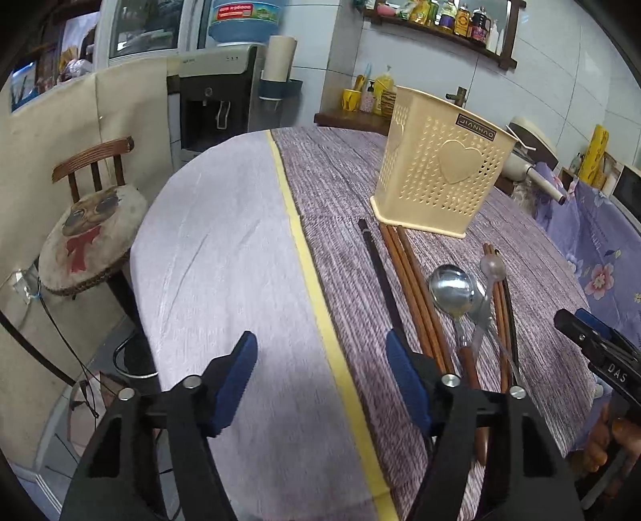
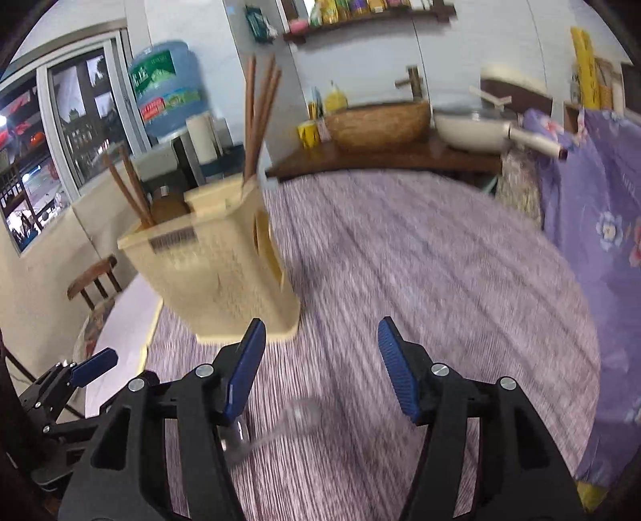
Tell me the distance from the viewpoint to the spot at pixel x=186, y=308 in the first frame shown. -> ~0.157 meters.
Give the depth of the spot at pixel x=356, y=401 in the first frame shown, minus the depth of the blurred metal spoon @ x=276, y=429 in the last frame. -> -0.038 meters.
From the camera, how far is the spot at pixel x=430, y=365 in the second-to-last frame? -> ~0.084 meters.
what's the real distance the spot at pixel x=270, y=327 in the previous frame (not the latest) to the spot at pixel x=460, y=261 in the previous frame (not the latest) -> ~0.220 meters.
